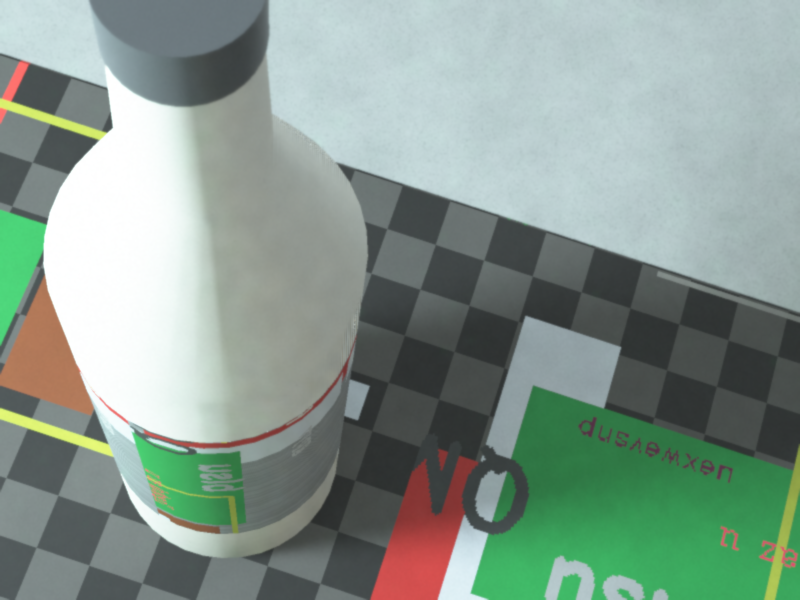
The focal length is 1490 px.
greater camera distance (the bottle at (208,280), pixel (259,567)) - pixel (259,567)
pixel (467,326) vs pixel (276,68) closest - pixel (467,326)
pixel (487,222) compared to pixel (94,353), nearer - pixel (94,353)
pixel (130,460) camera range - 423 millimetres
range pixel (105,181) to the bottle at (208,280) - 30 millimetres
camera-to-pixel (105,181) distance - 310 millimetres
